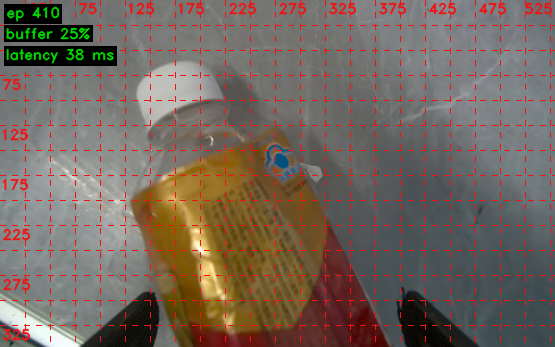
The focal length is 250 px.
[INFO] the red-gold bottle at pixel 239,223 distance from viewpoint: 7 centimeters
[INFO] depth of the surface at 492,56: 14 centimeters
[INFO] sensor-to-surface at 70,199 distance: 11 centimeters
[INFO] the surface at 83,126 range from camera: 11 centimeters
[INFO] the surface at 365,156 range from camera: 13 centimeters
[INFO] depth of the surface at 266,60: 12 centimeters
